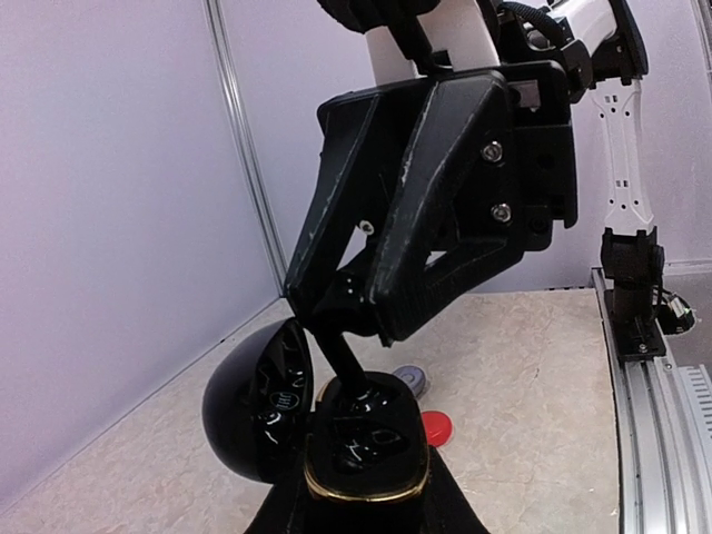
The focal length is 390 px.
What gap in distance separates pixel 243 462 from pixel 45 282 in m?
0.63

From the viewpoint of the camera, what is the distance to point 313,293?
3.76 inches

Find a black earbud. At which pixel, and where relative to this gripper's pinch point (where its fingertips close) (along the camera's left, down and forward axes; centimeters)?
(346, 366), offset (0.4, -2.7, -0.2)

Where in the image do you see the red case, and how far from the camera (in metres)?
(436, 426), 0.395 metres

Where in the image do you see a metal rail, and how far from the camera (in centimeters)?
(645, 412), 32.4 centimeters

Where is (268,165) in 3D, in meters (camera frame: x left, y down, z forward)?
(0.215, -0.249, 0.919)

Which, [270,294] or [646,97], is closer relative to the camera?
[646,97]

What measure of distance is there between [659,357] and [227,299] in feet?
2.70

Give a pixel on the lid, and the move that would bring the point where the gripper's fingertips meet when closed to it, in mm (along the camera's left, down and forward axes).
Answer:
[249, 406], offset (24, -21, -16)

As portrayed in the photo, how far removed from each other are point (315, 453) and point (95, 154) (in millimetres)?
724

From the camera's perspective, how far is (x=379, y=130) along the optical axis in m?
0.12

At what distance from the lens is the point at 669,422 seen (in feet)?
0.97

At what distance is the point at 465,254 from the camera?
0.12 meters

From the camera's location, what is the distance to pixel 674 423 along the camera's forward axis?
0.954 feet

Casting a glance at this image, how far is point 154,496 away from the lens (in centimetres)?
37.6

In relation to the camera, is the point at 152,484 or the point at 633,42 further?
the point at 152,484

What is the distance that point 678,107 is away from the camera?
0.49 meters

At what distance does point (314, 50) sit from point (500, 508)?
2.799 ft

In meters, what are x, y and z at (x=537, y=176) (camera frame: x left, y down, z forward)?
(-0.064, -0.032, 0.126)

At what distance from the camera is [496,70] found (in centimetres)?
12.1
